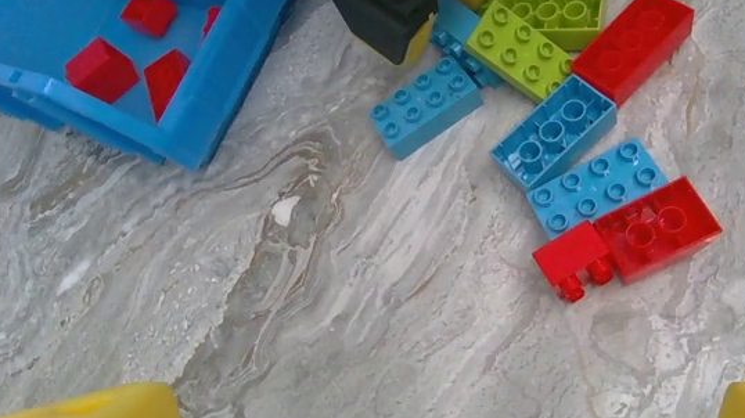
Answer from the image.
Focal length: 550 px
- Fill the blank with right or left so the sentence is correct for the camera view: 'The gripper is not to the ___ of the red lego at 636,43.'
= right
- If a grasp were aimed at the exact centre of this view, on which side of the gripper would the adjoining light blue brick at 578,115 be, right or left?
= right
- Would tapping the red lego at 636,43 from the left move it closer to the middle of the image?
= no
